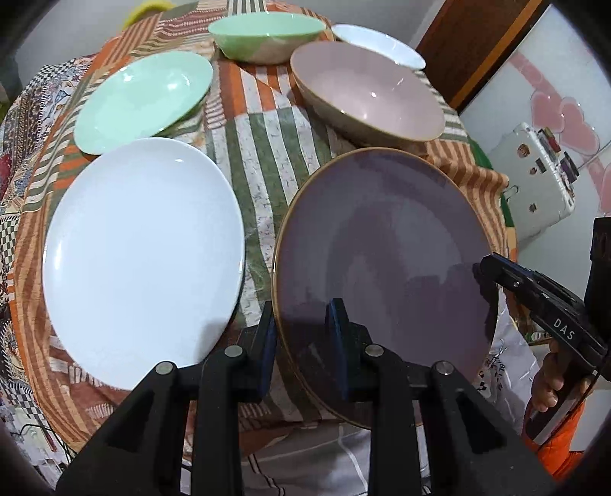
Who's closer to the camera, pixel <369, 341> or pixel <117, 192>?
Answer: pixel <369, 341>
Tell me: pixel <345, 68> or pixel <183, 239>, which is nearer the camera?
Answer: pixel <183, 239>
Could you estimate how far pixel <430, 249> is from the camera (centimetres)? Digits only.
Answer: 16.3
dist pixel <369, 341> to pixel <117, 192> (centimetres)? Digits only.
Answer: 20.8
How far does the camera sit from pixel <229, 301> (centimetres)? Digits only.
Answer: 13.2
